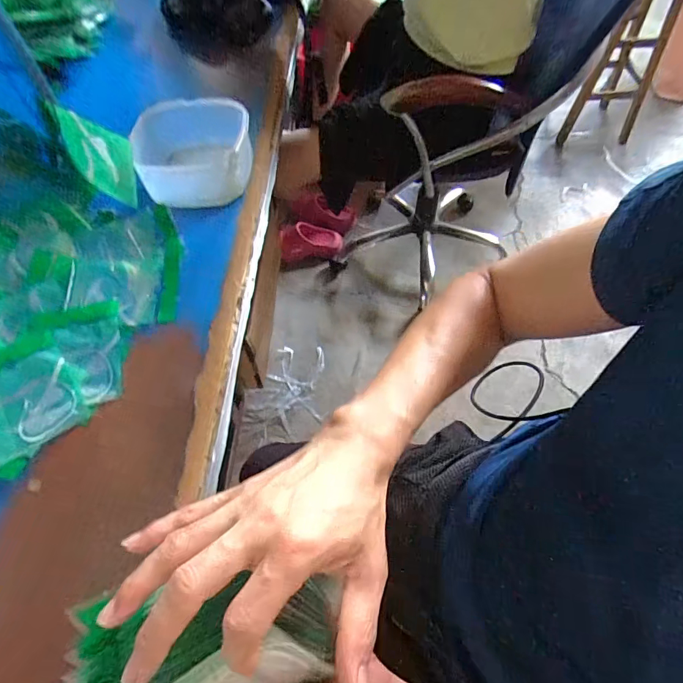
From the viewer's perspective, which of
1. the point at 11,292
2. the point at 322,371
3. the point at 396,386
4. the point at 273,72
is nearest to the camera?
the point at 396,386

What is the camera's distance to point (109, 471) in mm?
406

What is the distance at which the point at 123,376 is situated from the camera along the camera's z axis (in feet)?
1.502

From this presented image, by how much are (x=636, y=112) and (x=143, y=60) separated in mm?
1792

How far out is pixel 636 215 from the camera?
0.921 ft

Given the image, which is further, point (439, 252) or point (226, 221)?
point (439, 252)

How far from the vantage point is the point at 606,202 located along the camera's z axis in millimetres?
1614

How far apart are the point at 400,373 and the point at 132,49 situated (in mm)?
1032

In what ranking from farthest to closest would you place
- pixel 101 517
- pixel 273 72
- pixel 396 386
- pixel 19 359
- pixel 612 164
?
pixel 612 164, pixel 273 72, pixel 19 359, pixel 101 517, pixel 396 386

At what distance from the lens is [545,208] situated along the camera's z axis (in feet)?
5.325

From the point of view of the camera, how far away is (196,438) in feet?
1.392

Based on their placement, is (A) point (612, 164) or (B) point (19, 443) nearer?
(B) point (19, 443)

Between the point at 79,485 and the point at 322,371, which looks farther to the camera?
the point at 322,371

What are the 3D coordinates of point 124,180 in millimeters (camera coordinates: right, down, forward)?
(-302, -221, 593)

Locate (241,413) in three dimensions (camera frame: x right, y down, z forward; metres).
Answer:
(-0.295, 0.215, 1.215)

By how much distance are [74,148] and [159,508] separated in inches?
19.87

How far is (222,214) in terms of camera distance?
596mm

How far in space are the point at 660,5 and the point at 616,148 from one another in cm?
45.8

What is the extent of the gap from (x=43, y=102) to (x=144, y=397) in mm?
412

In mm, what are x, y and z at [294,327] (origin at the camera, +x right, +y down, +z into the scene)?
(-156, -42, 1382)

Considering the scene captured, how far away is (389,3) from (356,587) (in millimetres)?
1464

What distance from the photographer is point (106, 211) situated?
23.64 inches

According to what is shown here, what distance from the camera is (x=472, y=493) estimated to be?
429 mm
